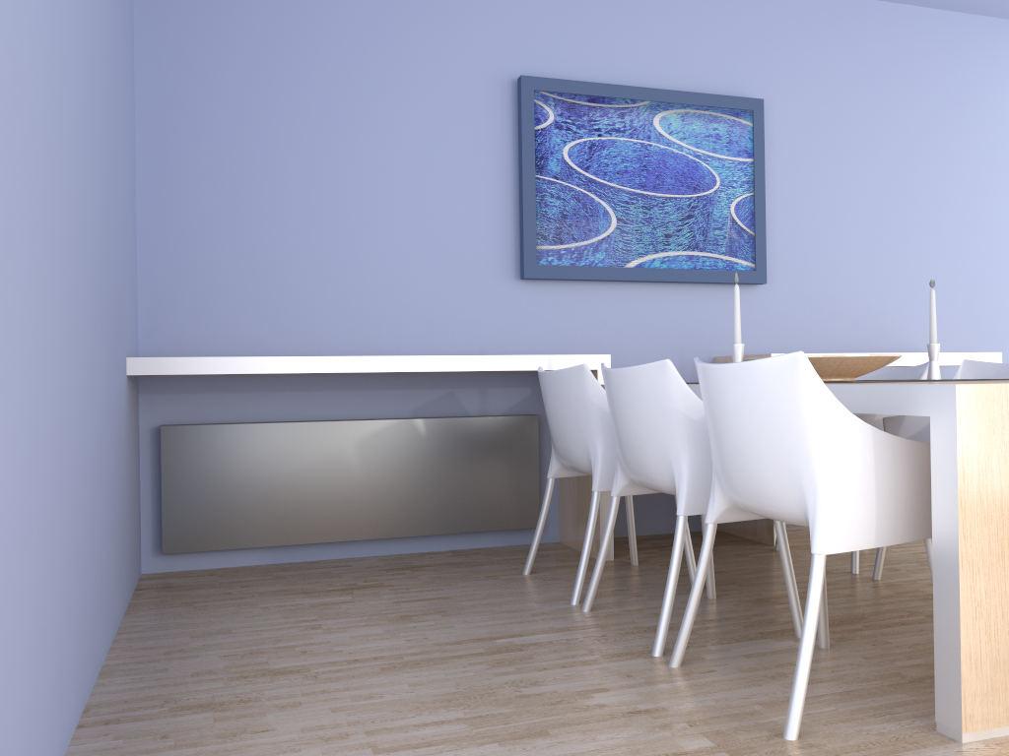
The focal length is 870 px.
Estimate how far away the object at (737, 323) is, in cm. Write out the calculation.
Endpoints: (736, 273), (736, 362)
Actual span ≈ 27.7 cm
Span in pixels = 362 − 273 = 89 px
Distance from the camera = focal length × actual span / span in pixels = 870 × 27.7 / 89 = 270.8 cm
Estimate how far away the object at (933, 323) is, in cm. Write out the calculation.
Endpoints: (931, 278), (934, 379)
Actual span ≈ 34.1 cm
Span in pixels = √((934 − 931)² + (379 − 278)²) = 101 px
Distance from the camera = focal length × actual span / span in pixels = 870 × 34.1 / 101 = 293.7 cm
